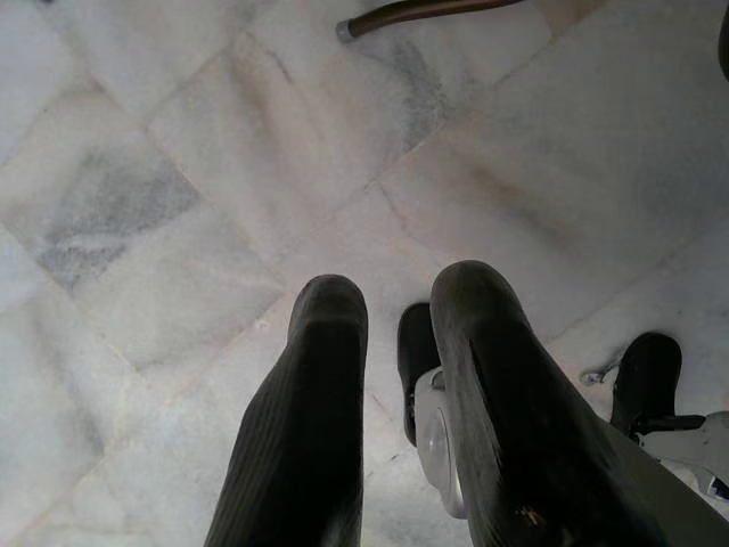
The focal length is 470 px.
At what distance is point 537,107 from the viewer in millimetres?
638

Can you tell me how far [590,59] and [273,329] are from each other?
57.1 cm

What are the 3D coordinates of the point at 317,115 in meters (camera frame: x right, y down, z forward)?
(-0.069, -0.222, 0.656)

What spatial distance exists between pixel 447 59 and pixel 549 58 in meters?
0.139

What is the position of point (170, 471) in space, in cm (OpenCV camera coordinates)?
(-28.2, 28.3, 67.1)

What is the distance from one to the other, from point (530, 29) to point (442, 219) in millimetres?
287

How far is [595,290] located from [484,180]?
0.690 feet

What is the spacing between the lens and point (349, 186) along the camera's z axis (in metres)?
0.653

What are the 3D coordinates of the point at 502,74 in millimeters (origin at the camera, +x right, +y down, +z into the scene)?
(187, -274, 641)

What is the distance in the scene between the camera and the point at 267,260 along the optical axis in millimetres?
657

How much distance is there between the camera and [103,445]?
677mm

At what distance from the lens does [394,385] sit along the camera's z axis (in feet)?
2.139

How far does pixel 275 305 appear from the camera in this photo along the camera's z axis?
656 mm

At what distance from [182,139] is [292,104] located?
6.45 inches

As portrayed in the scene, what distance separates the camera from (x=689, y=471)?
0.465 meters

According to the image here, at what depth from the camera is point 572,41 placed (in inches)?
24.98

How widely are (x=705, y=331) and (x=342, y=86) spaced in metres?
0.594

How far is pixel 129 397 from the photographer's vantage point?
673 millimetres
